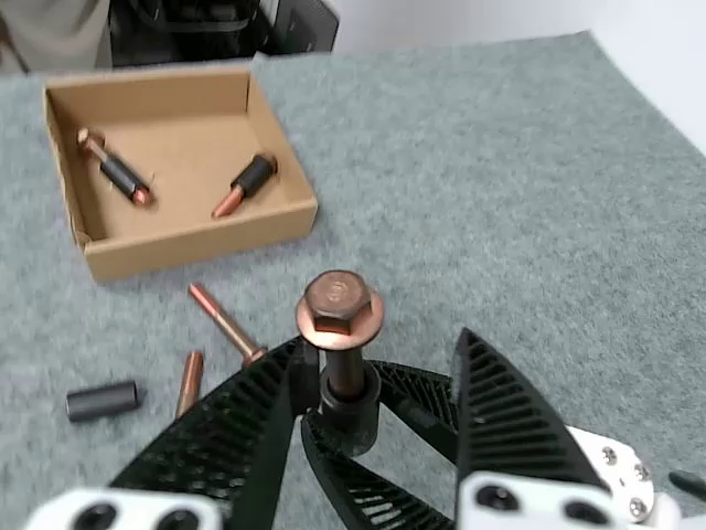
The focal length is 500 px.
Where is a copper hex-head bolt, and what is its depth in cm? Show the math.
Location: (339, 309)
Opposite edges: (297, 321), (368, 341)
Apparent size = sqrt((368 - 297)^2 + (341 - 321)^2) = 74 px
Actual size ≈ 1.8 cm
Distance from the camera = focal length * actual size / apparent size = 500 * 1.8 / 74 = 12.2 cm
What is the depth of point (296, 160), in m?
0.356
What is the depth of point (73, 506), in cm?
7.2
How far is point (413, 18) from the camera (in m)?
0.825
